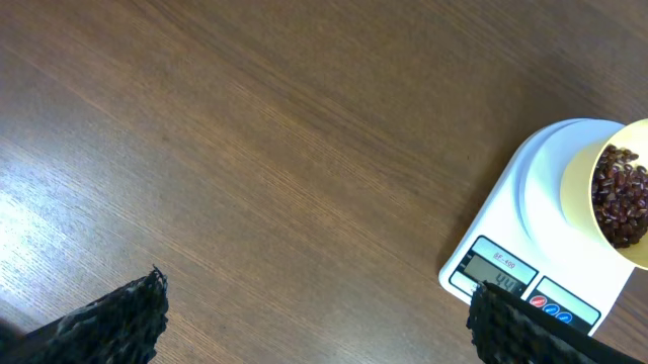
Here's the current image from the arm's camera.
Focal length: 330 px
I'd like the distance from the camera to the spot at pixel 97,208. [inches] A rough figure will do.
12 in
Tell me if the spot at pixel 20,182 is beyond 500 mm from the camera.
no
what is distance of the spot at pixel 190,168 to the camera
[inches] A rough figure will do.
12 in
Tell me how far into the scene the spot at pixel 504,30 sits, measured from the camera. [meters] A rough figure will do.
0.34 m
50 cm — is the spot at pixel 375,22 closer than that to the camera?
yes
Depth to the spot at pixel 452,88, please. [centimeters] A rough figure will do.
33 cm
